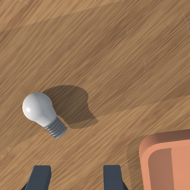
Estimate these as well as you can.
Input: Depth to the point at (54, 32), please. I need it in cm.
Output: Somewhere near 17.8 cm.
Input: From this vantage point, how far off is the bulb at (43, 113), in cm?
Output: It's about 17.8 cm away.
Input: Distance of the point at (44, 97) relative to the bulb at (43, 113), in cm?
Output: 1.3 cm
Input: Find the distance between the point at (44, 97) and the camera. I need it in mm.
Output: About 181 mm from the camera.
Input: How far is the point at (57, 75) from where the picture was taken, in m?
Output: That's 0.189 m.
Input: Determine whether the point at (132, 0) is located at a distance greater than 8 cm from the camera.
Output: Yes
